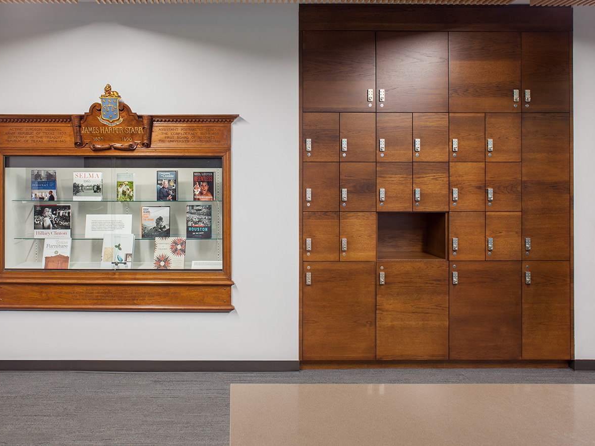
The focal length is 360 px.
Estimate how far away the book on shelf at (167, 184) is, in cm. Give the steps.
Edges: (167, 170), (167, 201)
True size ≈ 31.0 cm
Apparent size = 201 − 170 = 31 px
Distance = focal length × true size ÷ apparent size = 360 × 31.0 ÷ 31 = 360.0 cm
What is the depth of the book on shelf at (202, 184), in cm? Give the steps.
Edges: (203, 171), (203, 200)
True size ≈ 29.5 cm
Apparent size = 200 − 171 = 29 px
Distance = focal length × true size ÷ apparent size = 360 × 29.5 ÷ 29 = 366.2 cm
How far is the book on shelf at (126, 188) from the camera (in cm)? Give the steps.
Edges: (125, 173), (125, 201)
True size ≈ 28.4 cm
Apparent size = 201 − 173 = 28 px
Distance = focal length × true size ÷ apparent size = 360 × 28.4 ÷ 28 = 365.1 cm
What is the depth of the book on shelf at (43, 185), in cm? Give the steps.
Edges: (43, 169), (43, 200)
True size ≈ 31.2 cm
Apparent size = 200 − 169 = 31 px
Distance = focal length × true size ÷ apparent size = 360 × 31.2 ÷ 31 = 362.3 cm
